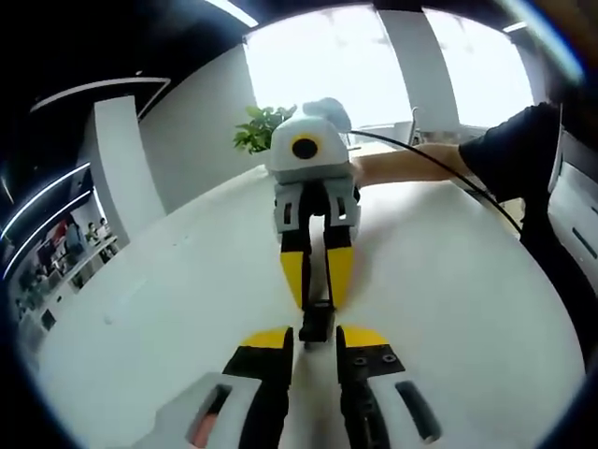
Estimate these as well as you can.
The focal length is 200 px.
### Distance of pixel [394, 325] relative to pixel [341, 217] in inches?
4.2 inches

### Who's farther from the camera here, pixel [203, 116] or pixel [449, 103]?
pixel [203, 116]

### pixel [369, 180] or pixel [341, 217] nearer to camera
pixel [341, 217]

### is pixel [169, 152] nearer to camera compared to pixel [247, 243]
no

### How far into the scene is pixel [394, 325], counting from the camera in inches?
5.2 inches

